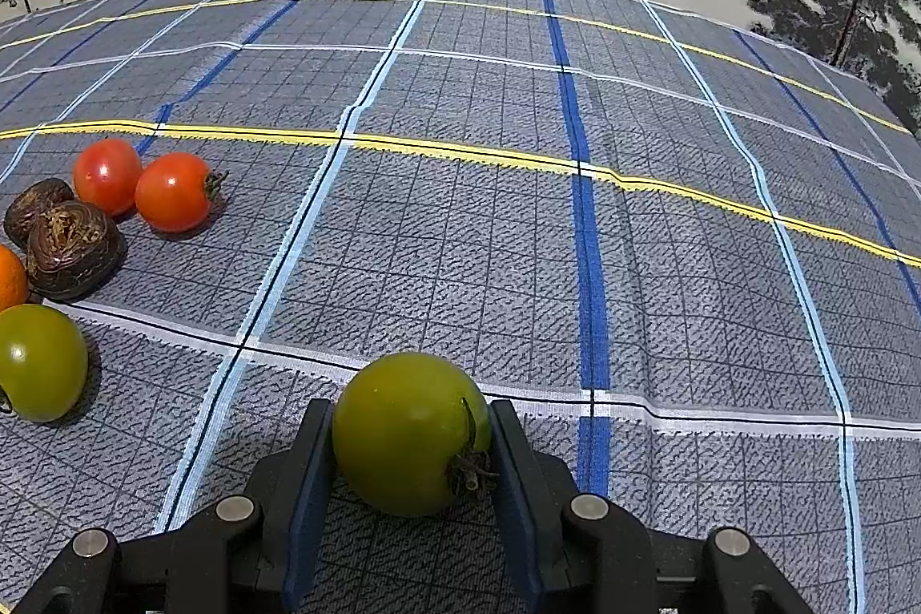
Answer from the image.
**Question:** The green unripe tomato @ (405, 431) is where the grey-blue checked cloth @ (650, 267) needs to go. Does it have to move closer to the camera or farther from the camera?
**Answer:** closer

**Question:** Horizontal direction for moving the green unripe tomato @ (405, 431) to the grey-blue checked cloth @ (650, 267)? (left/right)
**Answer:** right

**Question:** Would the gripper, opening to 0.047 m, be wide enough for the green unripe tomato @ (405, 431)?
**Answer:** Yep.

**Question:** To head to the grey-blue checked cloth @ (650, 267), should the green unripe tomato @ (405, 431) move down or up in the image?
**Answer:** up

